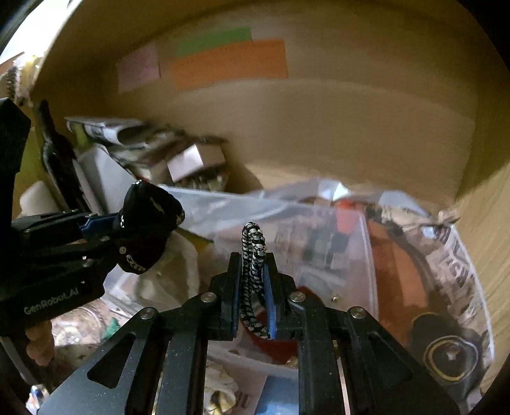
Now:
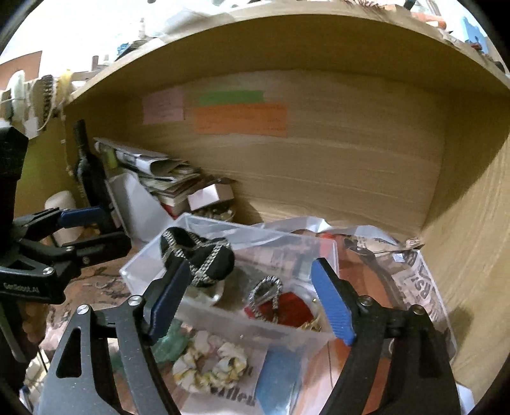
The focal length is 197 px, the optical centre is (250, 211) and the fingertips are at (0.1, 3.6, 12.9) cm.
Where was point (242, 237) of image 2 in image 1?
[236, 211]
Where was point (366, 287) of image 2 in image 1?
[398, 272]
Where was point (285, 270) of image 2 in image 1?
[293, 253]
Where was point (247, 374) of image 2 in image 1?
[240, 408]
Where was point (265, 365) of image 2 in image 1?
[264, 393]
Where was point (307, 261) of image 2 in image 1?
[322, 239]
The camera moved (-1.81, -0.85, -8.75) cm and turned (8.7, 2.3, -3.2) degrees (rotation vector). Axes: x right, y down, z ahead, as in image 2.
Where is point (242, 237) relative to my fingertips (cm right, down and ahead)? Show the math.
In image 1: (236, 211)
Lens distortion: small
Without the rotation = (236, 211) rotated by (-8.7, -2.3, 3.2) degrees = (227, 240)
Parallax in x = 227 - 242 = -15 px
Pixels from centre = 227 - 250 = -23 px
Depth = (focal length × move right - pixels from centre × move ahead) / parallax = (197 × (-1.81) - (-23) × (-8.75)) / (-15) = (-356.57 - 201.25) / (-15) = -557.82 / (-15) = 37.2 cm
Right of the camera = (x - centre x) × depth / focal length = (242 - 250) × 37.2 / 197 = -1.5 cm
Down from the camera = (y - centre y) × depth / focal length = (237 - 211) × 37.2 / 197 = 4.9 cm
Offset = (right, down, depth) - fingertips = (-1.5, 4.9, 37.2) - (0.1, 3.6, 12.9) = (-1.6, 1.3, 24.3) cm
Between the fingers? no
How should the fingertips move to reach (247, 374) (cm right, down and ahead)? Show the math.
In image 1: (240, 408)
Lens distortion: too large to triangulate
Depth by eye ≈ 16.5 cm
Right of the camera ≈ -0.3 cm
Down from the camera ≈ 18.4 cm
Offset = (right, down, depth) - fingertips = (-0.3, 18.4, 16.5) - (0.1, 3.6, 12.9) = (-0.4, 14.8, 3.6) cm
Between the fingers? no
